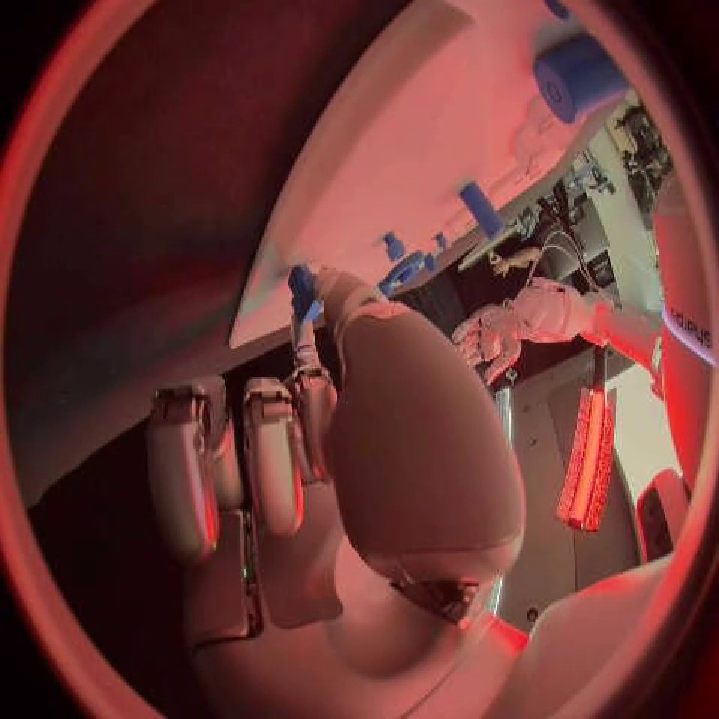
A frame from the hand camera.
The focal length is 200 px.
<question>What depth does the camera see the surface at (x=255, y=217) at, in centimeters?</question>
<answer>I'd estimate 7.6 cm.</answer>
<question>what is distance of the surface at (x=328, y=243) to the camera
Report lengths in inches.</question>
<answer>The camera is 3.8 in from the surface at (x=328, y=243).</answer>
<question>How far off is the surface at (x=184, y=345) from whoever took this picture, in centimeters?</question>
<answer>The surface at (x=184, y=345) sits about 11.7 cm away.</answer>
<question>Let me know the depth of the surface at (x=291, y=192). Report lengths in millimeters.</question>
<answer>70 mm.</answer>
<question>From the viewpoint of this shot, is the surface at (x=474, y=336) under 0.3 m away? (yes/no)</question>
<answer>No</answer>
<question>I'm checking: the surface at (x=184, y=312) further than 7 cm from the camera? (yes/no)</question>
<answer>Yes</answer>
